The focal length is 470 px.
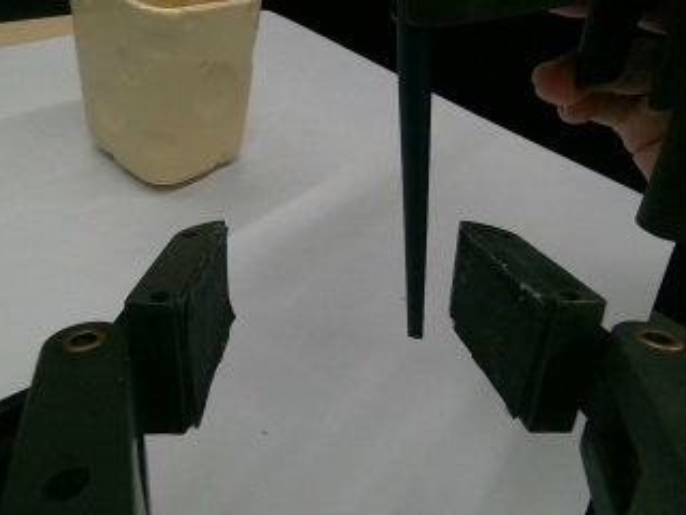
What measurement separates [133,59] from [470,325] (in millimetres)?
213

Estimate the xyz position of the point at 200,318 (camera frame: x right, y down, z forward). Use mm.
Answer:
(-27, 11, 86)

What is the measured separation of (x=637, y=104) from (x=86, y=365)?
202 millimetres

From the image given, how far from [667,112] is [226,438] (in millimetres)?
211

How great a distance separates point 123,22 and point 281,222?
0.14 m

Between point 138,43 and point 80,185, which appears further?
point 80,185

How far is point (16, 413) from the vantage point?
66 millimetres

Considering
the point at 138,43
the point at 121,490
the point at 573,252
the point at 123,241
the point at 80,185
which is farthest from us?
the point at 573,252

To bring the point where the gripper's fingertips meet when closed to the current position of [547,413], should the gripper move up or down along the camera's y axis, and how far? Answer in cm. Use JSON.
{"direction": "down", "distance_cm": 1.9}

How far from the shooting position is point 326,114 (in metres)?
0.41

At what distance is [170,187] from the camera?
0.945ft

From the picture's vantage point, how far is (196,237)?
0.10m

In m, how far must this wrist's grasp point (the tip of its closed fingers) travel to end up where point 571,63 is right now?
0.11

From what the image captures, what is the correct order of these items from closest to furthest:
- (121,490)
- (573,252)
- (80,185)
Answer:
(121,490) → (80,185) → (573,252)

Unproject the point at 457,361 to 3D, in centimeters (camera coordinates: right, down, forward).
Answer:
(5.9, 5.4, 24.7)

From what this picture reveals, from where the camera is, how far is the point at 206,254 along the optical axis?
3.70 inches

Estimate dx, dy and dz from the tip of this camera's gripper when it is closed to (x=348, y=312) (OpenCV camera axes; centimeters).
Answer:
(0.1, 2.2, 13.8)

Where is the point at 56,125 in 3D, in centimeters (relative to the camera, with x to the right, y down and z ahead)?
(-19.6, -9.0, 30.4)

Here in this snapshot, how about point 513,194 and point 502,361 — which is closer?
point 502,361

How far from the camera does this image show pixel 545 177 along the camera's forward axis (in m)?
0.42

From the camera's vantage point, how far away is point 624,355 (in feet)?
0.23

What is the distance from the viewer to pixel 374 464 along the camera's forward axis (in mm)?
195

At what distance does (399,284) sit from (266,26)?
392 mm

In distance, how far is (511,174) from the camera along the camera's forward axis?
409 mm

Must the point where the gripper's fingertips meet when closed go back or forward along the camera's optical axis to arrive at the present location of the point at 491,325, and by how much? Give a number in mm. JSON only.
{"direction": "back", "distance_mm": 18}

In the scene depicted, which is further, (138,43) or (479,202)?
(479,202)

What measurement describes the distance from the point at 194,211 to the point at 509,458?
213 millimetres
